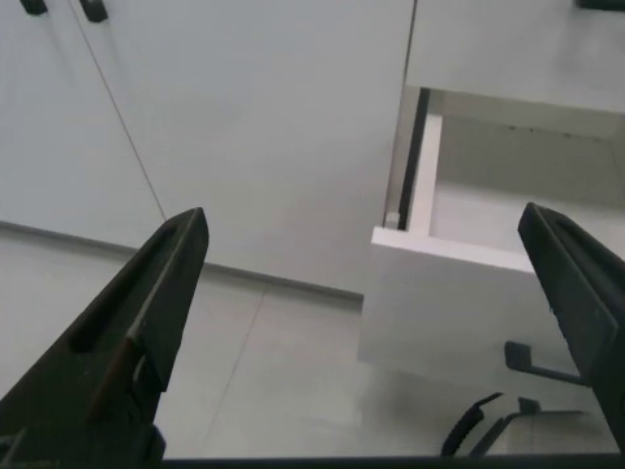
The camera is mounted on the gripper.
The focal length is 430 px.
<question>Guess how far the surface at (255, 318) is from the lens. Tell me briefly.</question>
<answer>The surface at (255, 318) sits 901 millimetres from the camera.</answer>
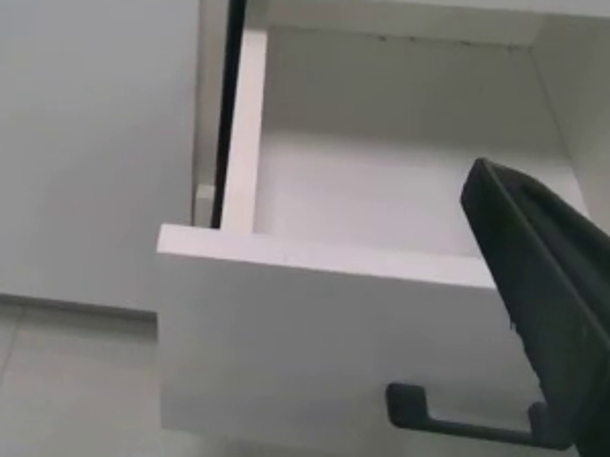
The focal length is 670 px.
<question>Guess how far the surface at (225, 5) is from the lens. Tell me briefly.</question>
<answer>The surface at (225, 5) sits 464 millimetres from the camera.</answer>
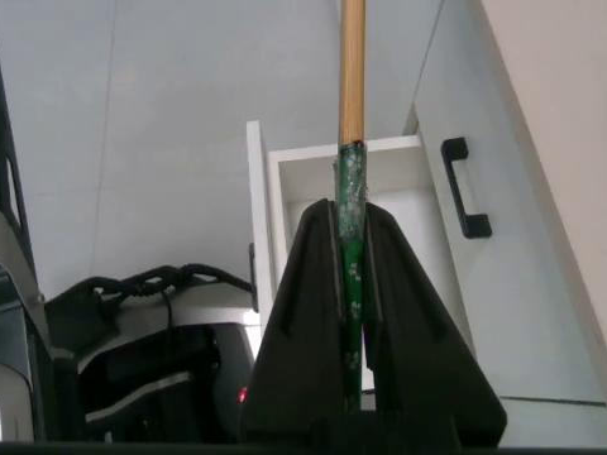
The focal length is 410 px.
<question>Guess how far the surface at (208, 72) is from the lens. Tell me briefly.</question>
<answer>The surface at (208, 72) sits 1315 millimetres from the camera.</answer>
